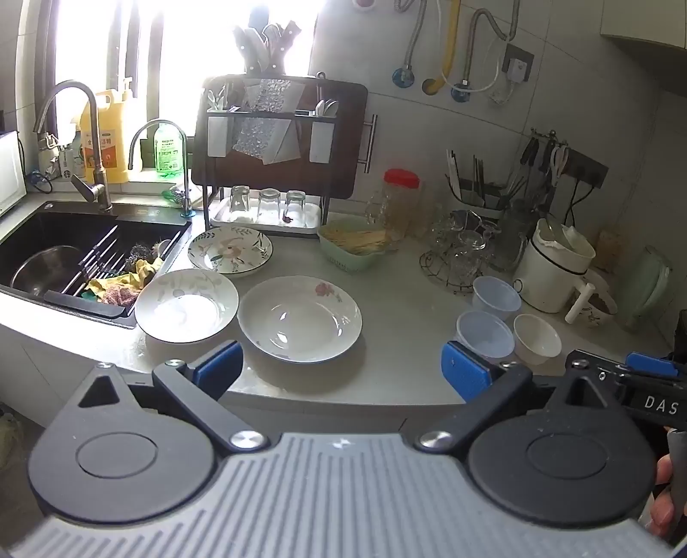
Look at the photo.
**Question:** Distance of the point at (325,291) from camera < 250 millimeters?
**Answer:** no

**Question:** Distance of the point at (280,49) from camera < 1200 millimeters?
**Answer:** yes

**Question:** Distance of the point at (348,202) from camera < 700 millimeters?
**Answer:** no

